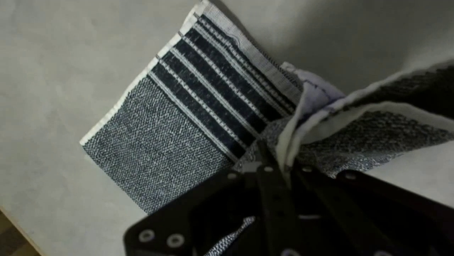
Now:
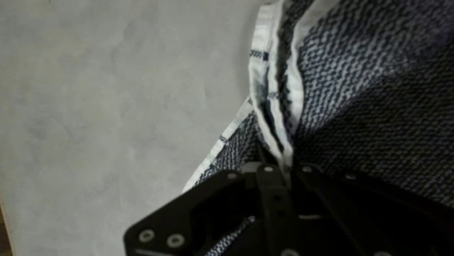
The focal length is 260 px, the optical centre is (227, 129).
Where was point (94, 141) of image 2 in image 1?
[30, 93]
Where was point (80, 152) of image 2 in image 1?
[23, 106]
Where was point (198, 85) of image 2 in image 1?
[89, 19]
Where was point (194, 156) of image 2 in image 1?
[107, 71]
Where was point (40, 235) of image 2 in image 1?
[19, 183]
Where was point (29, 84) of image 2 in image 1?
out of view
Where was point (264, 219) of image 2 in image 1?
on the gripper
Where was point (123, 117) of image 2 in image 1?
[45, 65]
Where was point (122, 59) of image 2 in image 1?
[24, 21]
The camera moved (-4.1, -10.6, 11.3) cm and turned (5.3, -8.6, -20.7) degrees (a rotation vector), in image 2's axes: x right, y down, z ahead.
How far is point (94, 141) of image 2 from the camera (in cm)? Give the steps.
In image 1: (30, 93)
Lens distortion: small
Corrected for the turn = (30, 93) rotated by (-5.3, 8.6, 20.7) degrees = (106, 65)
Disparity in y = 65 - 141 = -76 px
Pixels from centre = 65 - 129 = -64 px
Depth = (focal length * move down - pixels from centre * move ahead) / disparity = (260 * (-10.6) - (-64) * 11.3) / (-76) = (-2756 - (-723.2)) / (-76) = -2032.8 / (-76) = 26.7 cm
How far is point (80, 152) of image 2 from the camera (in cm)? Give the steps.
In image 1: (23, 106)
Lens distortion: small
Corrected for the turn = (23, 106) rotated by (-5.3, 8.6, 20.7) degrees = (96, 74)
Disparity in y = 74 - 152 = -78 px
Pixels from centre = 74 - 129 = -55 px
Depth = (focal length * move down - pixels from centre * move ahead) / disparity = (260 * (-10.6) - (-55) * 11.3) / (-78) = (-2756 - (-621.5)) / (-78) = -2134.5 / (-78) = 27.4 cm
